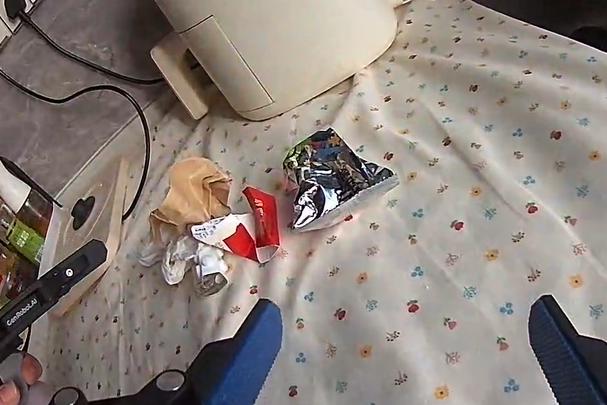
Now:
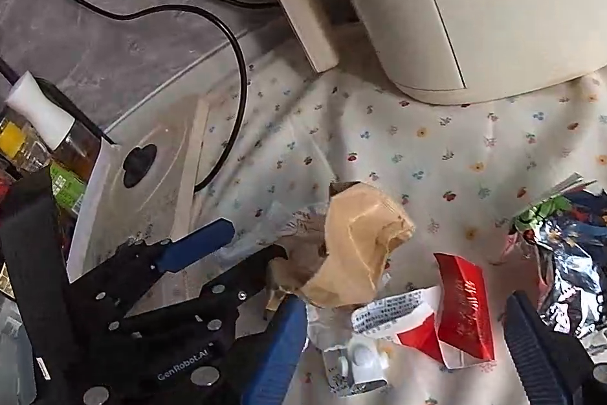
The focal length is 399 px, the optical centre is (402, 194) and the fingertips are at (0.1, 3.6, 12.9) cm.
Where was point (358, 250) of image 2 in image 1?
[195, 192]
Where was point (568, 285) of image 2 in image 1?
[311, 186]
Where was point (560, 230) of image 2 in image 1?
[308, 158]
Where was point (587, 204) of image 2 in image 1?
[321, 138]
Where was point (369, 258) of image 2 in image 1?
[201, 197]
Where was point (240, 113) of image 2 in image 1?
[147, 158]
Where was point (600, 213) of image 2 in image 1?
[328, 140]
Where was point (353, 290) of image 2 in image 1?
[192, 214]
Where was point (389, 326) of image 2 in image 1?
[216, 234]
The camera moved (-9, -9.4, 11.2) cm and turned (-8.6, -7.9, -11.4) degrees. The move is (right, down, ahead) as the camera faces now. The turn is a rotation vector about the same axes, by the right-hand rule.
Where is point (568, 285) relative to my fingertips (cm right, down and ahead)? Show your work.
In image 1: (311, 186)
Lens distortion: too large to triangulate
Depth by eye ≈ 15.7 cm
Right of the camera ≈ 7.1 cm
Down from the camera ≈ 3.9 cm
Offset = (right, down, depth) - fingertips = (7.1, 3.9, 15.7) - (0.1, 3.6, 12.9) = (7.0, 0.3, 2.8) cm
If I closed now, would that point be between the fingertips? no
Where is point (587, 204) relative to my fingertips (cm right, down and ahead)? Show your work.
In image 1: (321, 138)
Lens distortion: too large to triangulate
Depth by eye ≈ 16.6 cm
Right of the camera ≈ 8.3 cm
Down from the camera ≈ 0.5 cm
Offset = (right, down, depth) - fingertips = (8.3, 0.5, 16.6) - (0.1, 3.6, 12.9) = (8.2, -3.1, 3.7) cm
If I closed now, would that point be between the fingertips? no
